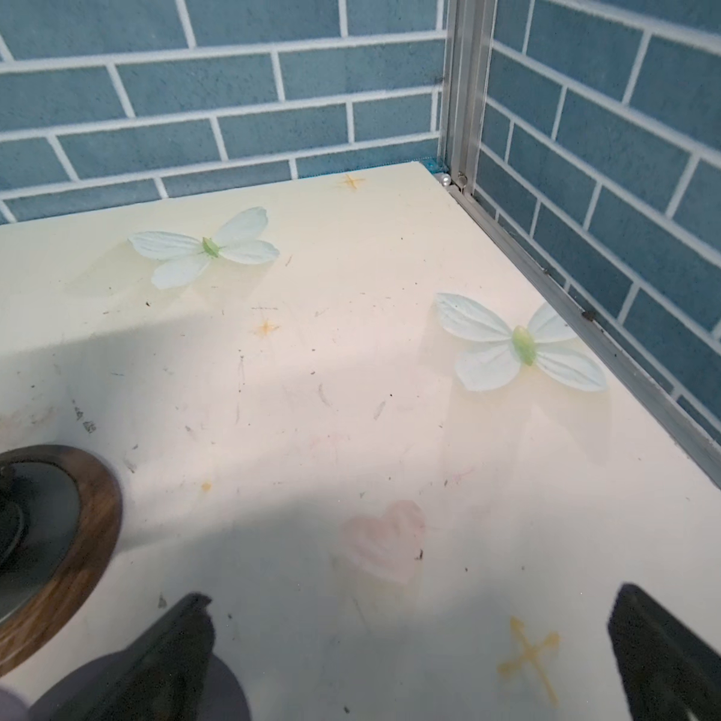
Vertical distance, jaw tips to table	7.0 cm
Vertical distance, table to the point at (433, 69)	6.6 cm
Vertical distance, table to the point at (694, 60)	12.2 cm
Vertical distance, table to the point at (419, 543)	0.0 cm
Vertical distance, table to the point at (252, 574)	0.0 cm
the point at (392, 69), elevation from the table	6.8 cm
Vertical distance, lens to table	17.4 cm
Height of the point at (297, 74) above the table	7.1 cm
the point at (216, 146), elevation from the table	2.3 cm
